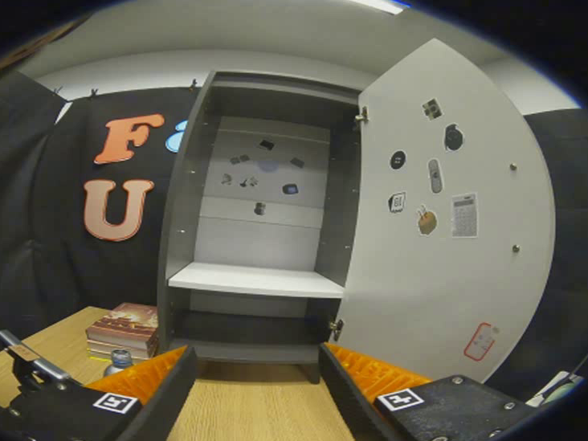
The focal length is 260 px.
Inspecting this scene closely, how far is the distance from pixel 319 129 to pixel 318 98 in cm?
9.2

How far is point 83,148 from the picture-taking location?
388mm

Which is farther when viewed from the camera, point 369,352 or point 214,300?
point 214,300

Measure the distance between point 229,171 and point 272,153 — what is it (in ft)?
0.194

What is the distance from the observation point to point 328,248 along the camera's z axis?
279 millimetres

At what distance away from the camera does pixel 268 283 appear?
21.6 cm

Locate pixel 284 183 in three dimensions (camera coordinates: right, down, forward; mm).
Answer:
(-10, -51, 307)

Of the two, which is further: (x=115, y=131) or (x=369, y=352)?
(x=115, y=131)

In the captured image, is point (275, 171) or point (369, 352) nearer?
point (369, 352)

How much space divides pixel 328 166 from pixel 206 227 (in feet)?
0.566

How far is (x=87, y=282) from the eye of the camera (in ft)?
1.205

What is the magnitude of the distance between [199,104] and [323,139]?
179 millimetres

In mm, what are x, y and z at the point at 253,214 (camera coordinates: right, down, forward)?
(-47, -9, 296)

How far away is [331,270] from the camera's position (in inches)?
10.16

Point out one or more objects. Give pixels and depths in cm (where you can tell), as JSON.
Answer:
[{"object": "books", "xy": [124, 328]}, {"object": "cabinet", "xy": [253, 280], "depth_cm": 22.1}]

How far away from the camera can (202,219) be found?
0.282 metres

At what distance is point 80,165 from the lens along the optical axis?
382 millimetres

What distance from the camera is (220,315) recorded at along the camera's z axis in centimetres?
27.5
